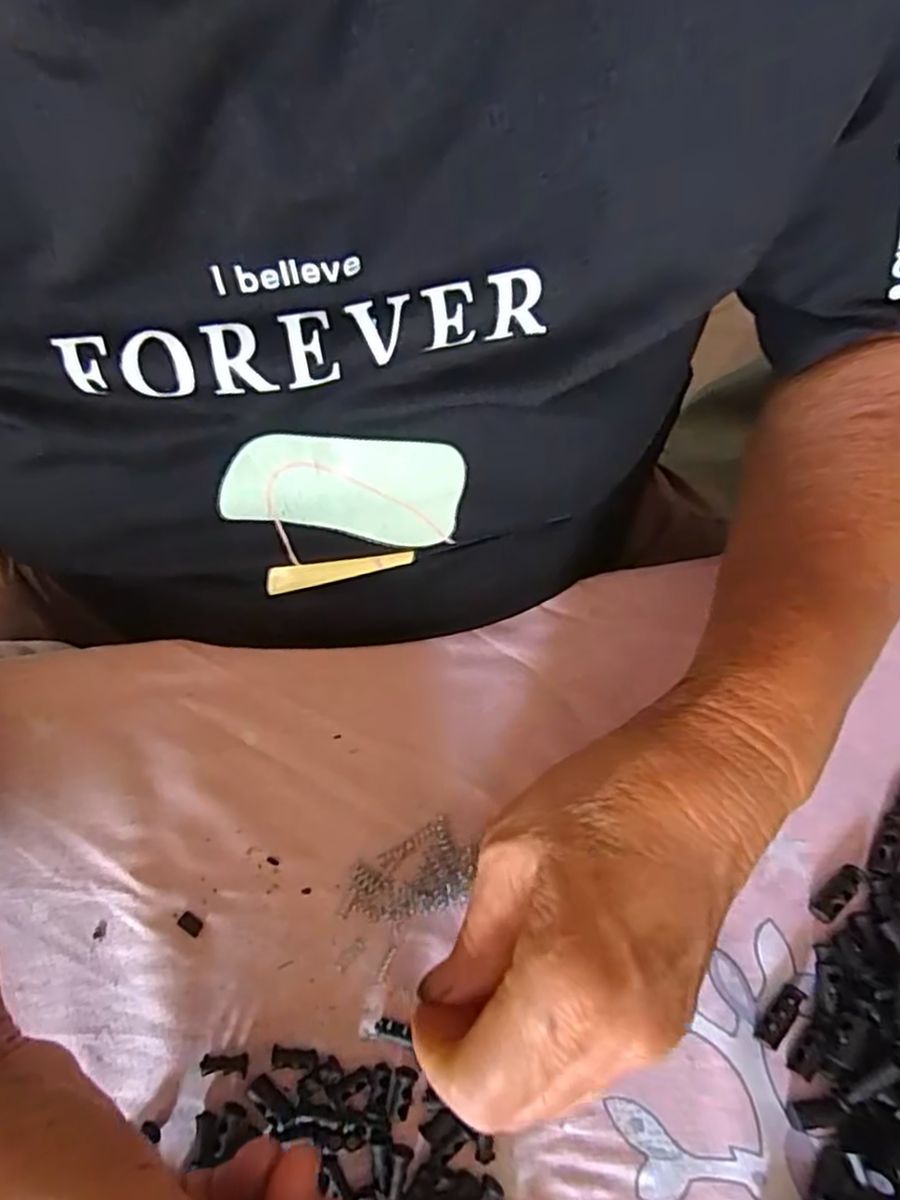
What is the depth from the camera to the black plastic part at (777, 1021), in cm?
26.3
